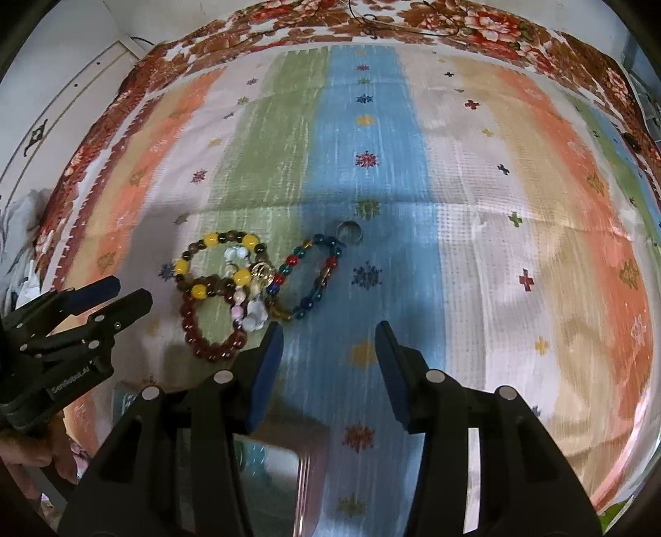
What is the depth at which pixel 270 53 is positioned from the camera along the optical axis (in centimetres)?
37.5

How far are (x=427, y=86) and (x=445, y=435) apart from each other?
0.387 m

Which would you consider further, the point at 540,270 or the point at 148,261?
the point at 148,261

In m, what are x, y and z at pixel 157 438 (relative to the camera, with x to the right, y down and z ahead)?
(-0.048, 0.047, 0.046)

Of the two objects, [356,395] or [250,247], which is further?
[250,247]

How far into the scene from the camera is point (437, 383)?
72 mm

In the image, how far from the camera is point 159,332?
0.626 feet

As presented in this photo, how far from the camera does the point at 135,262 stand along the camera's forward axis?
0.224 metres

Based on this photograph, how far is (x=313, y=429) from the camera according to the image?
0.489 ft

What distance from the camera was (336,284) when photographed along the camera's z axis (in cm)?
18.9

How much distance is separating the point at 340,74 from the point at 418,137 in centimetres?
19.0

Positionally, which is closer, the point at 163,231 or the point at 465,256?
the point at 465,256

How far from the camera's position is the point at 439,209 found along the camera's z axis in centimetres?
19.7

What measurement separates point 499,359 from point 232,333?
0.667 ft

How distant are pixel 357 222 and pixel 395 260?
44 millimetres

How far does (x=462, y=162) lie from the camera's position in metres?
0.211

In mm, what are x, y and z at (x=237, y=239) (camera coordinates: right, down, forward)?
(-82, -25, 213)
